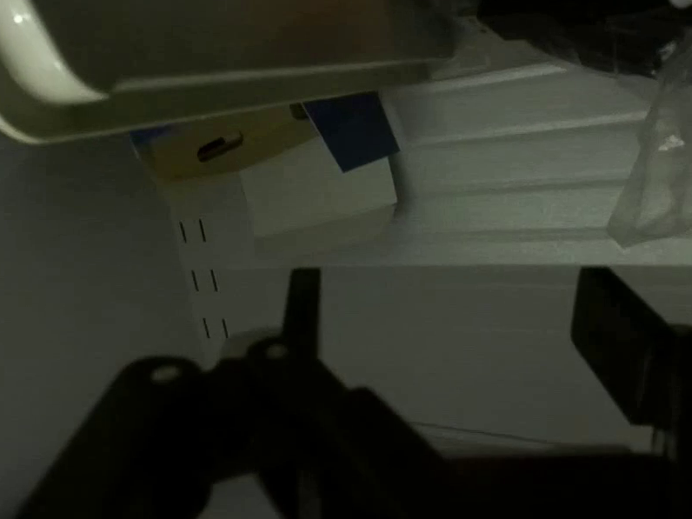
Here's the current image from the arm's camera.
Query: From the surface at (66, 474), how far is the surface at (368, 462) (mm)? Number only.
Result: 40
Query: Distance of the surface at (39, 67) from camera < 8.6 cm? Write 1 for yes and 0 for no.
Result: 0
